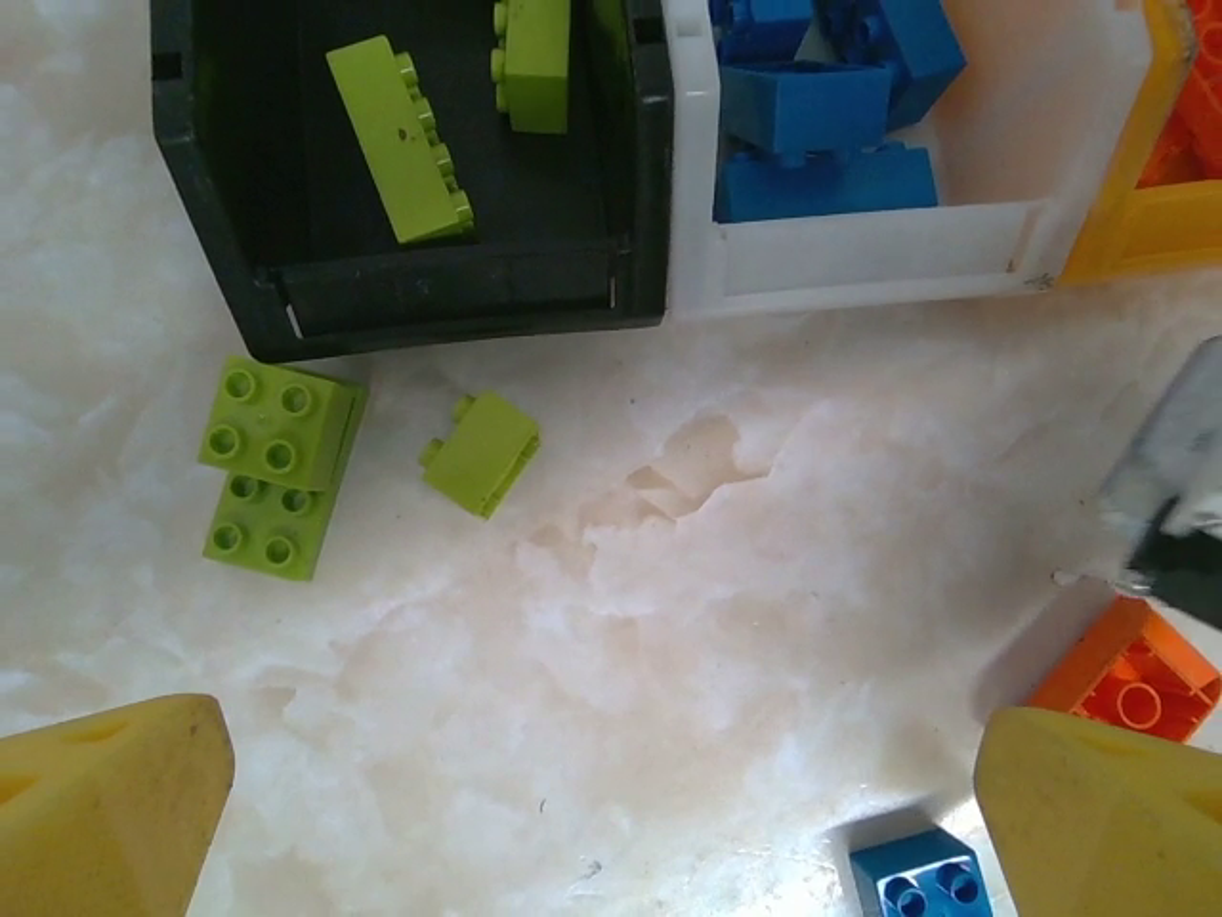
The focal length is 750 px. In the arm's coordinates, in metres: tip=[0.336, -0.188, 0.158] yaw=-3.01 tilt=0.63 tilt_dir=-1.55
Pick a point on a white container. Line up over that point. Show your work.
White container: at (1020, 138)
Where the gripper would land: (564, 653)
Offset right in the image ≈ 0.131 m
Offset up in the image ≈ 0.153 m
Image right, in the arm's axes = (cos(yaw), sin(yaw)) = (cos(-3.01), sin(-3.01)) = (-0.991, -0.131)
Image up, in the arm's axes = (-sin(yaw), cos(yaw)) = (0.131, -0.991)
Move = offset right × image right + offset up × image up = 0.131 × (-0.991, -0.131) + 0.153 × (0.131, -0.991) = (-0.110, -0.169) m
Target = tip + move = (0.336, -0.188) + (-0.110, -0.169) = (0.226, -0.357) m
Distance to move = √((-0.110)² + (-0.169)²) = 0.202 m
Lined up before the move (within 0.02 m)? 0.202 ≥ 0.02, so no
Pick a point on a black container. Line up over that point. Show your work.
Black container: at (566, 253)
Where the gripper would land: (564, 653)
Offset right in the image ≈ -0.004 m
Offset up in the image ≈ 0.110 m
Image right, in the arm's axes = (cos(yaw), sin(yaw)) = (cos(-3.01), sin(-3.01)) = (-0.991, -0.131)
Image up, in the arm's axes = (-sin(yaw), cos(yaw)) = (0.131, -0.991)
Move = offset right × image right + offset up × image up = -0.004 × (-0.991, -0.131) + 0.110 × (0.131, -0.991) = (0.018, -0.108) m
Target = tip + move = (0.336, -0.188) + (0.018, -0.108) = (0.354, -0.296) m
Distance to move = √(0.018² + (-0.108)²) = 0.109 m
Lined up before the move (within 0.02 m)? 0.109 ≥ 0.02, so no
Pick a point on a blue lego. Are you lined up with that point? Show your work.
Blue lego: at (927, 874)
Where the gripper would land: (564, 653)
Offset right in the image ≈ 0.104 m
Offset up in the image ≈ -0.060 m
Image right, in the arm's axes = (cos(yaw), sin(yaw)) = (cos(-3.01), sin(-3.01)) = (-0.991, -0.131)
Image up, in the arm's axes = (-sin(yaw), cos(yaw)) = (0.131, -0.991)
Move = offset right × image right + offset up × image up = 0.104 × (-0.991, -0.131) + (-0.060) × (0.131, -0.991) = (-0.111, 0.046) m
Target = tip + move = (0.336, -0.188) + (-0.111, 0.046) = (0.225, -0.142) m
Distance to move = √((-0.111)² + 0.046²) = 0.120 m
Lined up (within 0.02 m)? 0.120 ≥ 0.02, so no
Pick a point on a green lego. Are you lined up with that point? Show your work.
Green lego: at (489, 447)
Where the gripper would land: (564, 653)
Offset right in the image ≈ -0.024 m
Offset up in the image ≈ 0.059 m
Image right, in the arm's axes = (cos(yaw), sin(yaw)) = (cos(-3.01), sin(-3.01)) = (-0.991, -0.131)
Image up, in the arm's axes = (-sin(yaw), cos(yaw)) = (0.131, -0.991)
Move = offset right × image right + offset up × image up = -0.024 × (-0.991, -0.131) + 0.059 × (0.131, -0.991) = (0.032, -0.055) m
Target = tip + move = (0.336, -0.188) + (0.032, -0.055) = (0.368, -0.243) m
Distance to move = √(0.032² + (-0.055)²) = 0.064 m
Lined up (within 0.02 m)? 0.064 ≥ 0.02, so no
